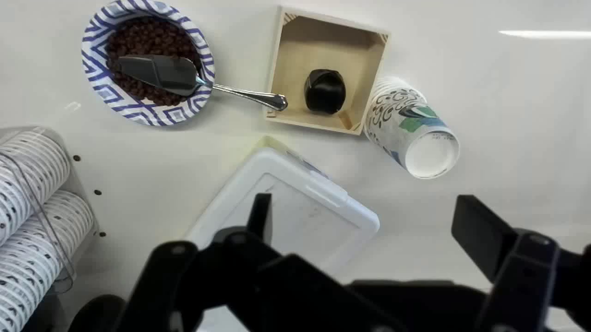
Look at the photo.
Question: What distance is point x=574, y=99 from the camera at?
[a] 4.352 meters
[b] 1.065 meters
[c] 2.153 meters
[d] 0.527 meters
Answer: d

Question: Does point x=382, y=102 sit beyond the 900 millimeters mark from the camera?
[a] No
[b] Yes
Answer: a

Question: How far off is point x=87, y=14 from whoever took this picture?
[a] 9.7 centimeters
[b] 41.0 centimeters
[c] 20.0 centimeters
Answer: b

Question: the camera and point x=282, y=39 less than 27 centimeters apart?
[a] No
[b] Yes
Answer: a

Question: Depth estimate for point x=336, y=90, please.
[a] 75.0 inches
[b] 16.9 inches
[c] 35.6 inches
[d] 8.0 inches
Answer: b

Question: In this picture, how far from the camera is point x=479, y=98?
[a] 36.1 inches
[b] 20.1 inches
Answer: b

